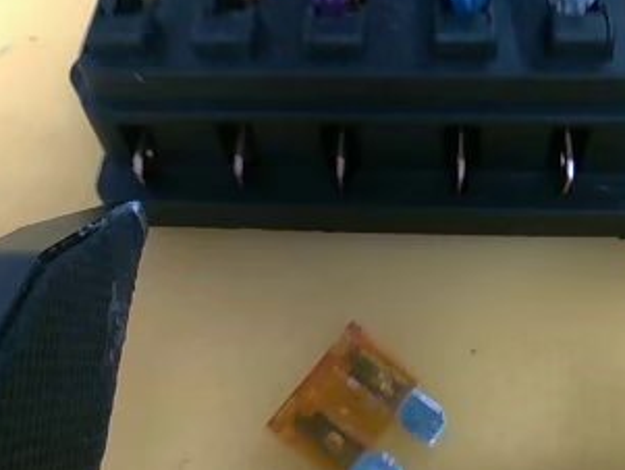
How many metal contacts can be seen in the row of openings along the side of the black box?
Five metal contacts
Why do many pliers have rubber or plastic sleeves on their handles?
The sleeves make the handles more comfortable and less slippery to hold.
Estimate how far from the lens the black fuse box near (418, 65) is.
about 0.106 meters
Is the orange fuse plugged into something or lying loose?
The orange fuse is lying loose on the surface.
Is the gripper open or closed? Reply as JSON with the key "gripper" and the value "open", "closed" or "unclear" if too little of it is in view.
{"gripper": "unclear"}
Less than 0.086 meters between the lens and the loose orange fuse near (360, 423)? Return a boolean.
false
